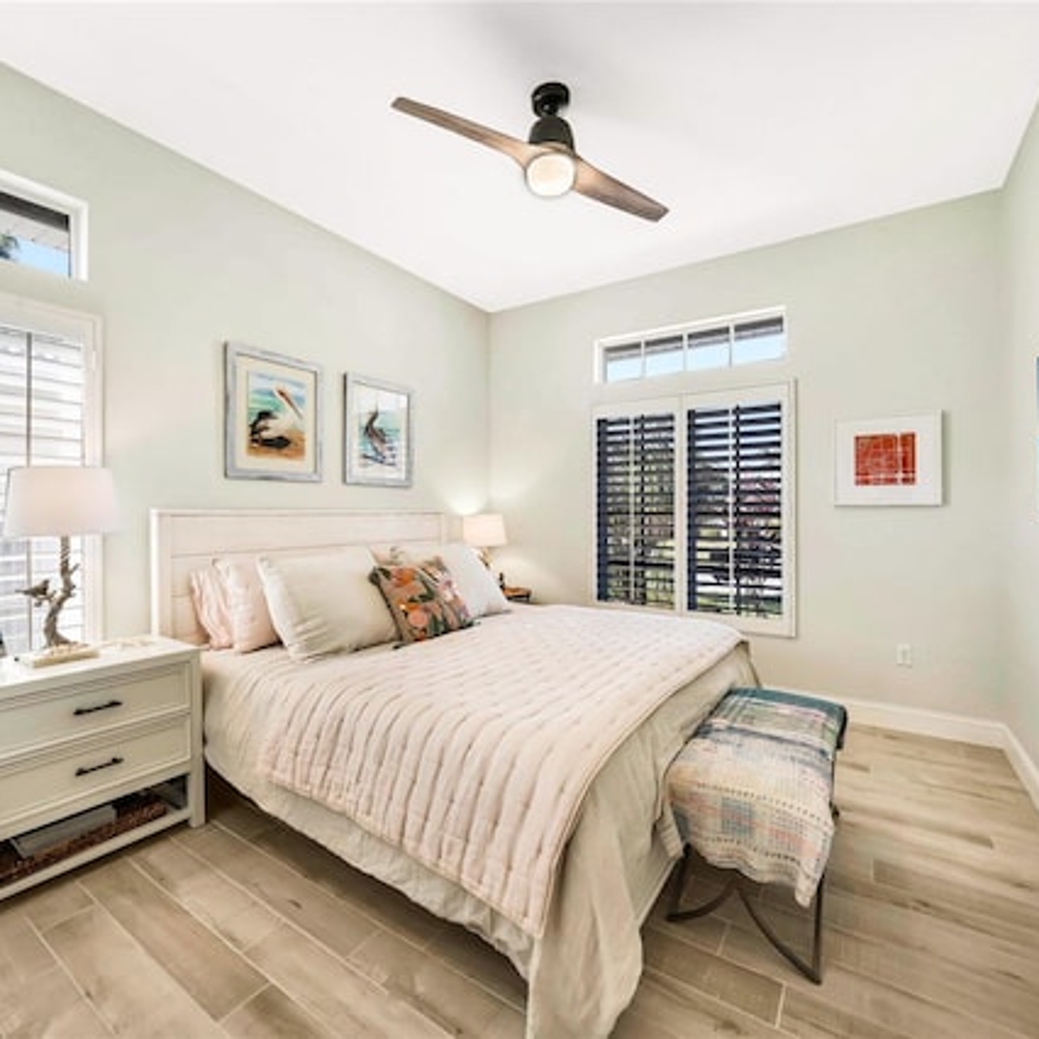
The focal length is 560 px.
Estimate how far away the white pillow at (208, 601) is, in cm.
264.8
